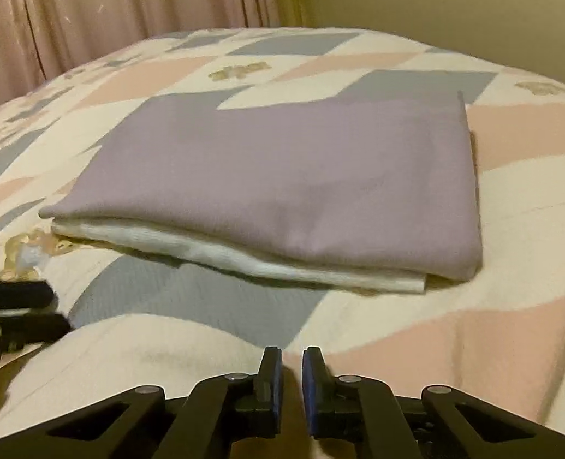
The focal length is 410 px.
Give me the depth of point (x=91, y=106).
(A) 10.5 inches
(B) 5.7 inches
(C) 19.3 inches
C
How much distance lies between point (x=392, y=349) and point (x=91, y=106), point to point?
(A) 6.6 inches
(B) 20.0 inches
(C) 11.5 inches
B
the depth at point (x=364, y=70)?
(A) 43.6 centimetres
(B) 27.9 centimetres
A
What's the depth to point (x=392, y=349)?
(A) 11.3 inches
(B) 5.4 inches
B
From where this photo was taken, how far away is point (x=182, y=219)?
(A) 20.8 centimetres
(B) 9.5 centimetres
A
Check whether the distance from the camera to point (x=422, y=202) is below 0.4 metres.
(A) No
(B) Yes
B
